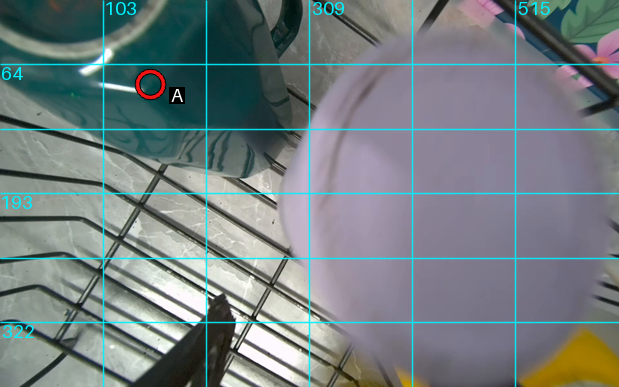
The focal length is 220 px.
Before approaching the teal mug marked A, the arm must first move 4.0cm to the left and 8.5cm up.
